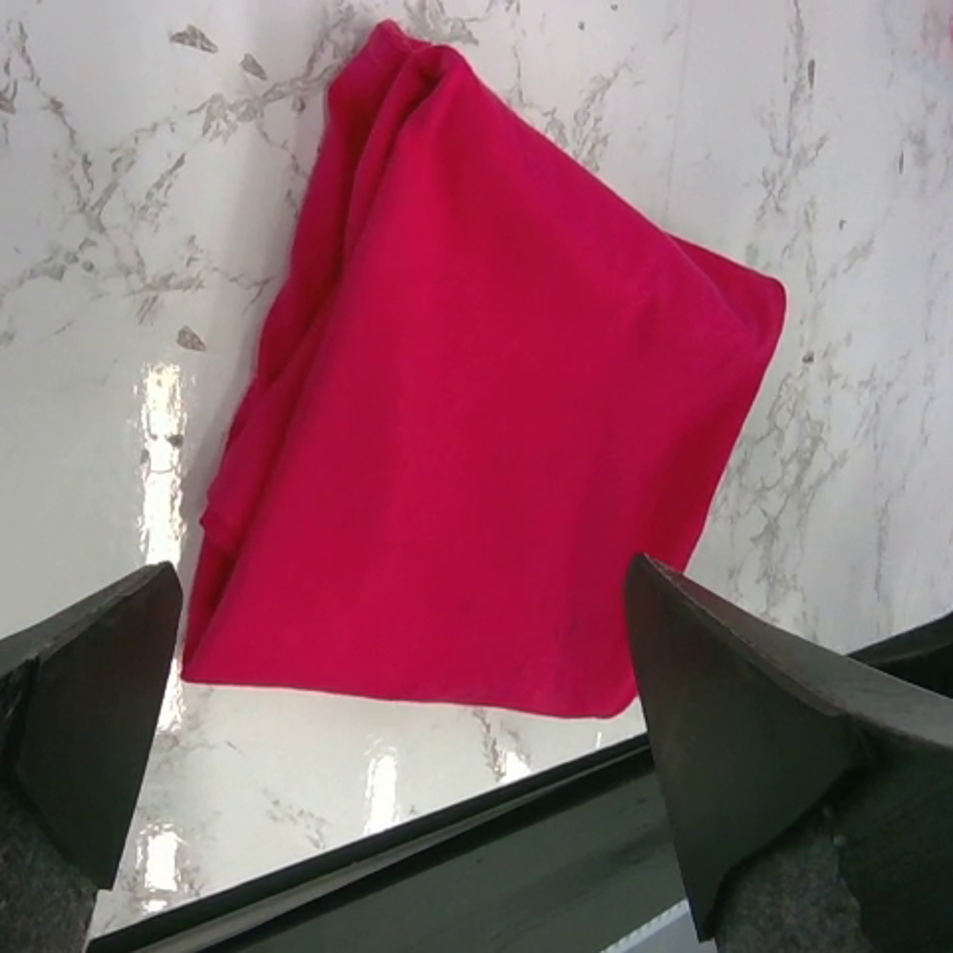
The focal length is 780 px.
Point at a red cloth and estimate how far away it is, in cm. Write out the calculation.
Position in the image: (507, 376)
Edges: (409, 698), (570, 159)
Size in pixels = √((570 - 409)² + (698 - 159)²) = 563 px
Actual size ≈ 21.7 cm
Distance from the camera = focal length · actual size / size in pixels = 780 · 21.7 / 563 = 30.1 cm
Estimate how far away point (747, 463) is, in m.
0.468
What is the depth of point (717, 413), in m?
0.359
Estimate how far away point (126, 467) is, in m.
0.253
